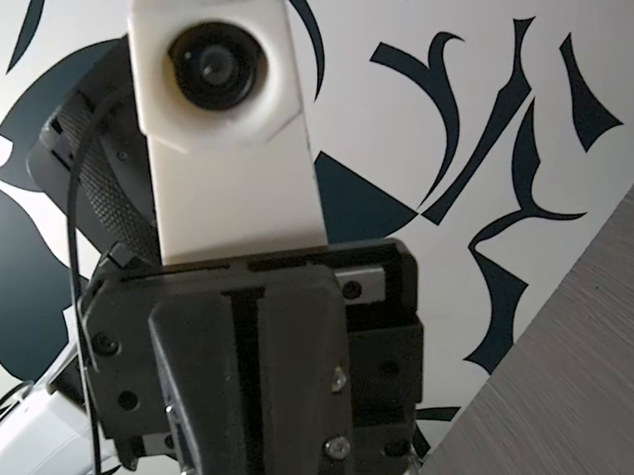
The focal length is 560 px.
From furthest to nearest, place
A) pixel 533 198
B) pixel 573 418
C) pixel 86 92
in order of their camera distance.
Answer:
pixel 533 198
pixel 573 418
pixel 86 92

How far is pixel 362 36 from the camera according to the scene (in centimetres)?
63.0

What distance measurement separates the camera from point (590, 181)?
682 mm

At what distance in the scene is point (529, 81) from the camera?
0.652 metres

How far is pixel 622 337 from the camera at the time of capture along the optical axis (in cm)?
51.7

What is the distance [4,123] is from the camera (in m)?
0.605

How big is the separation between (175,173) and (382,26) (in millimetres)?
535

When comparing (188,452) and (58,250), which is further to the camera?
(58,250)

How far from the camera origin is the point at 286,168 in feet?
0.466

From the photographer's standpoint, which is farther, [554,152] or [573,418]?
[554,152]

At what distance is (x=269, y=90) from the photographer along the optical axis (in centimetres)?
12.0

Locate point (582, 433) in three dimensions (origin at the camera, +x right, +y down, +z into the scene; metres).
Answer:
(0.228, 0.161, 0.494)

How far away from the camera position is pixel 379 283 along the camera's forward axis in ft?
0.517

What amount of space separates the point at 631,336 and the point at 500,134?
0.252 meters

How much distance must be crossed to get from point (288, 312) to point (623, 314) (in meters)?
0.494

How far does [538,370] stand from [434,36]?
1.127ft

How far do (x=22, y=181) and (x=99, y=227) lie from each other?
46.7cm

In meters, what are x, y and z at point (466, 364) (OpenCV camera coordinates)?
(0.188, 0.157, 0.728)

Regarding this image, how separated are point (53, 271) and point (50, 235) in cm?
4.2

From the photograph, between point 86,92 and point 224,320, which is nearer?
point 224,320

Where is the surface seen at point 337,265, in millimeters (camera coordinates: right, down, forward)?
(5, 8, 163)

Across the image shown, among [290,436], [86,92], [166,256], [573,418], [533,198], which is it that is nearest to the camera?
[290,436]

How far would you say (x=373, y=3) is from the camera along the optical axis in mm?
623
